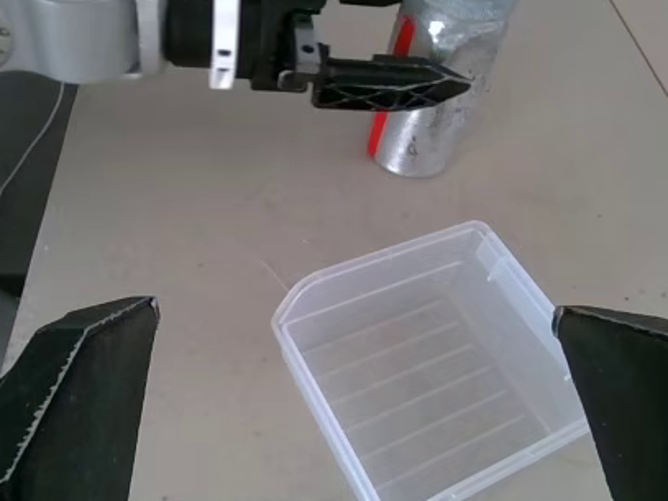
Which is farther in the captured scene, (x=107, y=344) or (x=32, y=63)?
(x=32, y=63)

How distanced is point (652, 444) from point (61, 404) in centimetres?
6.9

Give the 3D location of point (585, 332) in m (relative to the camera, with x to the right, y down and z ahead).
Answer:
(0.037, 0.012, 0.096)

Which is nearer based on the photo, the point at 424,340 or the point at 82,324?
the point at 82,324

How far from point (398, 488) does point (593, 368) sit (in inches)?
7.28

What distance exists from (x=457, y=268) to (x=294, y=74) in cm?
11.9

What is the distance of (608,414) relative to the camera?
9.0cm

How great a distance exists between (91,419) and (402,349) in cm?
24.0

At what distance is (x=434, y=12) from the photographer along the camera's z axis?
0.297 metres

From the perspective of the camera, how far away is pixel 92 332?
0.076m

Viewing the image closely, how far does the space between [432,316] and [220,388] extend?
4.30 inches

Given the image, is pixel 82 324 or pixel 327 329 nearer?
pixel 82 324

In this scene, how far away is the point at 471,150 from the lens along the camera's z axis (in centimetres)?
39.6

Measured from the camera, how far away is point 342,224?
343 mm

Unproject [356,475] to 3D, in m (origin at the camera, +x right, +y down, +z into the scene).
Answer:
(0.009, 0.085, 0.245)

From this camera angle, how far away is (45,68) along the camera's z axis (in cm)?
26.3

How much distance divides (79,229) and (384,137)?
16.7cm

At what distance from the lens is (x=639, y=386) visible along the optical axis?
0.272ft

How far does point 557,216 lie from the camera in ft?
1.227

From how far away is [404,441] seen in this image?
27.6 centimetres

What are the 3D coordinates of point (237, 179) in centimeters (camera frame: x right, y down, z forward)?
(-5.2, -3.8, 34.8)
